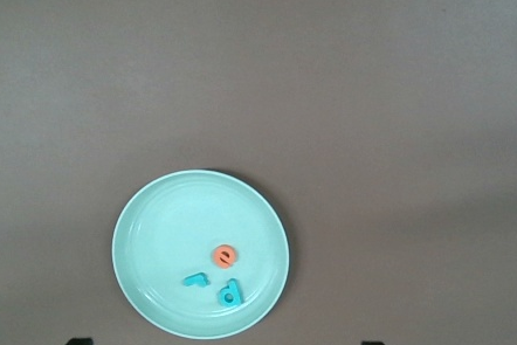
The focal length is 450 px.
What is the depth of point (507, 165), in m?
0.488
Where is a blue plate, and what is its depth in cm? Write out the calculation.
Position in the image: (200, 242)
Edge pixels: (112, 254), (288, 254)
Apparent size = 288 - 112 = 176 px
Real size ≈ 19.8 cm
Depth = focal length · real size / apparent size = 450 · 19.8 / 176 = 50.6 cm
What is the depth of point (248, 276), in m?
0.524
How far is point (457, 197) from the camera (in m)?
0.497
